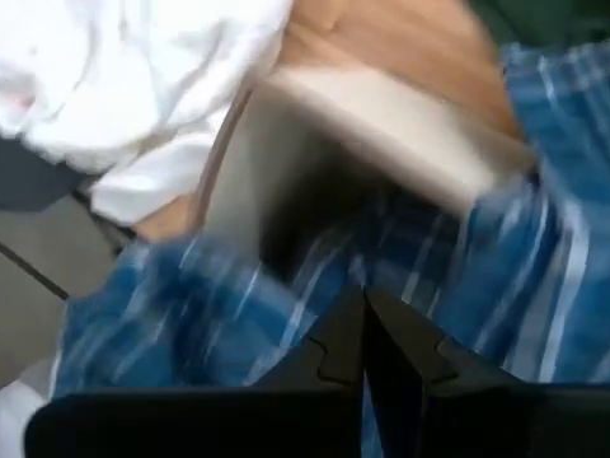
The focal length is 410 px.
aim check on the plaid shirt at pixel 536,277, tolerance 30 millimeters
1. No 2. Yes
1
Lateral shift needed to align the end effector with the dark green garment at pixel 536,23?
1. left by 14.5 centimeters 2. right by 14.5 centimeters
2
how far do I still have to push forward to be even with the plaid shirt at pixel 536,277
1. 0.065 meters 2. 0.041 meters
2
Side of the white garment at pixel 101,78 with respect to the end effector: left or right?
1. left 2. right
1
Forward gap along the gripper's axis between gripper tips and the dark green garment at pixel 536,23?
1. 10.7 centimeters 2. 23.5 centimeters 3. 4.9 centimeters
2
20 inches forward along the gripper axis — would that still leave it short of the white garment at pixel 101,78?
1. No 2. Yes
1
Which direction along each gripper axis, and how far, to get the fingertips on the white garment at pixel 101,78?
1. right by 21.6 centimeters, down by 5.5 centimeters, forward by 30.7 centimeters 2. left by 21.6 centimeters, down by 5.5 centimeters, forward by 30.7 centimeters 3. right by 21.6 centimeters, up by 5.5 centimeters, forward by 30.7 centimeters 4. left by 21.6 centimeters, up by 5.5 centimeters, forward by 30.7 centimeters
4
